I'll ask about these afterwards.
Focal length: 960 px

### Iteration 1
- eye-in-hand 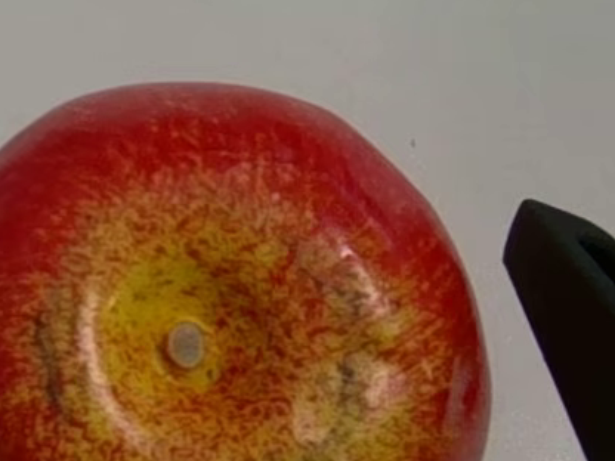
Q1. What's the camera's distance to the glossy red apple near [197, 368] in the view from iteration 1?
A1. approximately 4.0 inches

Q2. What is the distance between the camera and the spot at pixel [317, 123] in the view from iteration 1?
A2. approximately 4.6 inches


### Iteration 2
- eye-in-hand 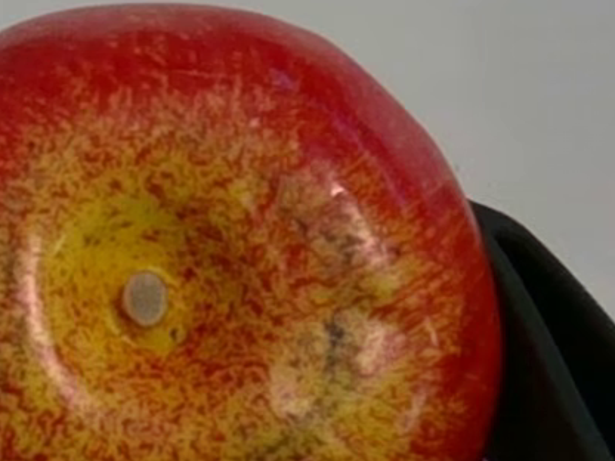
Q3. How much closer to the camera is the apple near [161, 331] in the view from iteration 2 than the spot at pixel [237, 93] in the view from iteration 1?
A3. 1.3 inches


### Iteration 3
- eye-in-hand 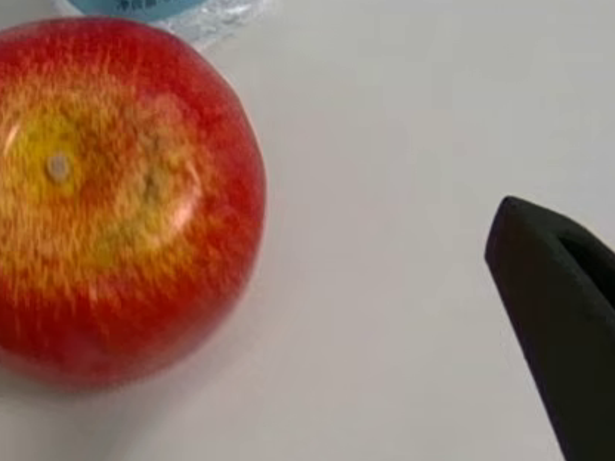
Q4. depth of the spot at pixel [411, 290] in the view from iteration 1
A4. approximately 4.2 inches

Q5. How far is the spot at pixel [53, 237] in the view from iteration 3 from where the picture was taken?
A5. approximately 6.6 inches

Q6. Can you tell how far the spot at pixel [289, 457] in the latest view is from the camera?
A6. approximately 8.8 inches

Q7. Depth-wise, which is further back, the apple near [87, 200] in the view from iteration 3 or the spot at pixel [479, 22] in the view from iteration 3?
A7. the spot at pixel [479, 22] in the view from iteration 3

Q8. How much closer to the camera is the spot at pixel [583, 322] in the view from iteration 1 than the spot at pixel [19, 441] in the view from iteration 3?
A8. 4.0 inches

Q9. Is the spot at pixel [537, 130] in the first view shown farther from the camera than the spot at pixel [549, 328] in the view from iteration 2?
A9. yes

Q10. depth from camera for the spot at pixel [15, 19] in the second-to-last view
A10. approximately 8.4 inches

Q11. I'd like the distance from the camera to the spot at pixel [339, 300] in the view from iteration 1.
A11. approximately 4.1 inches

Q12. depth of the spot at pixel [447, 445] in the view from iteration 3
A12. approximately 9.0 inches

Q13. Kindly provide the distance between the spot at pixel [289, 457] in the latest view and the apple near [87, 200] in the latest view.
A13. approximately 3.4 inches

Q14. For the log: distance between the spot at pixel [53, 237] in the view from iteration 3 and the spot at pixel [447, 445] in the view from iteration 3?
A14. approximately 4.3 inches

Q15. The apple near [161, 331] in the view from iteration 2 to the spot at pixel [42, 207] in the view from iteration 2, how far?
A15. approximately 0.6 inches

